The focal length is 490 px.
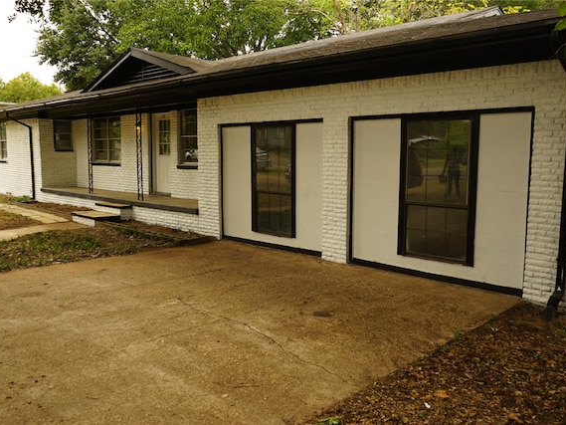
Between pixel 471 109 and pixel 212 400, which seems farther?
pixel 471 109

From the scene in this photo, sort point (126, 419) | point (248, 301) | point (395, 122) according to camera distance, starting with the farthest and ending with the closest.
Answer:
1. point (395, 122)
2. point (248, 301)
3. point (126, 419)

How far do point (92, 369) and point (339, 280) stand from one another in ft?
11.9

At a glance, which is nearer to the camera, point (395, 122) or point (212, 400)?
point (212, 400)

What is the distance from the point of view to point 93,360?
4065mm

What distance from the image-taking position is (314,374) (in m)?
3.85

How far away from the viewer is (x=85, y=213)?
456 inches

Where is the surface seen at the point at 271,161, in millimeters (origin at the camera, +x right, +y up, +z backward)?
(-211, 891, -8584)

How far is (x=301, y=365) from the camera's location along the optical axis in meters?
4.01

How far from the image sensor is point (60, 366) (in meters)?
3.94

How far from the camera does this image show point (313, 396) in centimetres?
351

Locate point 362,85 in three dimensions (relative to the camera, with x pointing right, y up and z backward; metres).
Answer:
(1.15, 1.84, -7.09)

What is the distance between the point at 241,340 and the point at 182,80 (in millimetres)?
5822

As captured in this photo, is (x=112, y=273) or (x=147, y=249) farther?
(x=147, y=249)

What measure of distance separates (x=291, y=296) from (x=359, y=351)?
1.78 metres

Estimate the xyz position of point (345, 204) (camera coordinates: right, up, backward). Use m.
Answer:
(0.95, 0.12, -7.42)

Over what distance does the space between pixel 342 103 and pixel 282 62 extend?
1084mm

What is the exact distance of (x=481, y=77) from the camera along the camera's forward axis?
5.94 m

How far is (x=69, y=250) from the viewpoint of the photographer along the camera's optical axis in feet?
27.9

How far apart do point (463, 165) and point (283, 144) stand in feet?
10.5

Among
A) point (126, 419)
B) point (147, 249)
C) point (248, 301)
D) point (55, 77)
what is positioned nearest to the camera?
point (126, 419)

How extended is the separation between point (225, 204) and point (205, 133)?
146 centimetres

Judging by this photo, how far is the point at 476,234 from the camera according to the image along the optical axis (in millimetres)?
6127
